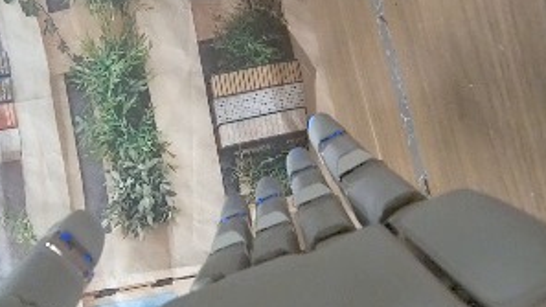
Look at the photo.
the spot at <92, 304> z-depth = 52.6 centimeters.
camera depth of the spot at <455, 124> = 22.5 centimeters.
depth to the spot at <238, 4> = 53.7 centimeters.
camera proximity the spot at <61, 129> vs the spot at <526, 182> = The spot at <526, 182>.
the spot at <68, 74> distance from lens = 53.4 centimeters.
